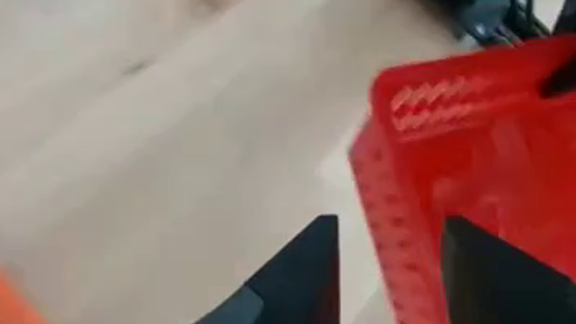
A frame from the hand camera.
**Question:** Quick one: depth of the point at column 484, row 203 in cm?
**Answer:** Roughly 21.2 centimetres from the viewpoint.

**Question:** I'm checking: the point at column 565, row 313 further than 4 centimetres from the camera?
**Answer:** yep

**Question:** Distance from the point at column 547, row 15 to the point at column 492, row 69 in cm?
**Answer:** Estimated: 45.5 centimetres.

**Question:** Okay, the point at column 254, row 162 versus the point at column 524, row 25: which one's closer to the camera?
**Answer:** The point at column 254, row 162 is the nearer one.

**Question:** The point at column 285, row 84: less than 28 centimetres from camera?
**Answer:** nope

